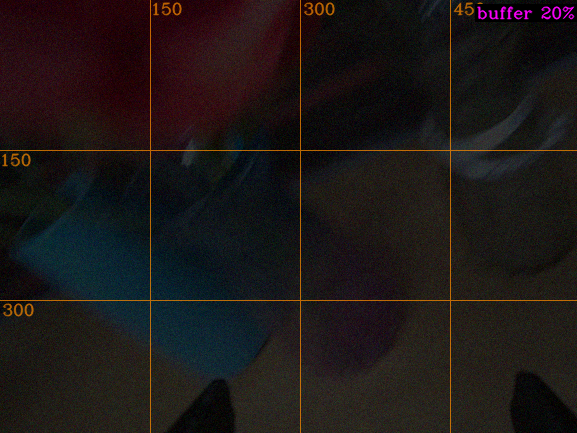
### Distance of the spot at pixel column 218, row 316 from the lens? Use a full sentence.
The spot at pixel column 218, row 316 appears at a camera distance of 385 millimeters.

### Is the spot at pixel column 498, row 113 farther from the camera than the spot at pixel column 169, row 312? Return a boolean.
False

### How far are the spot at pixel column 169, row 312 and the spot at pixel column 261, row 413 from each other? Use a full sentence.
A string stretched from the spot at pixel column 169, row 312 to the spot at pixel column 261, row 413 would measure 120 millimeters.

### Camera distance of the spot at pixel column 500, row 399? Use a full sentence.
The camera is separated from the spot at pixel column 500, row 399 by 267 millimeters.

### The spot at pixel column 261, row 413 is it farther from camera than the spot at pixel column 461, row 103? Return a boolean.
True

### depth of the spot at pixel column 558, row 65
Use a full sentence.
The depth of the spot at pixel column 558, row 65 is 386 millimeters.

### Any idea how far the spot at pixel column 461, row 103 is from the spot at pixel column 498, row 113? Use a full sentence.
Taking depth into account, the spot at pixel column 461, row 103 and the spot at pixel column 498, row 113 are 23 millimeters apart.

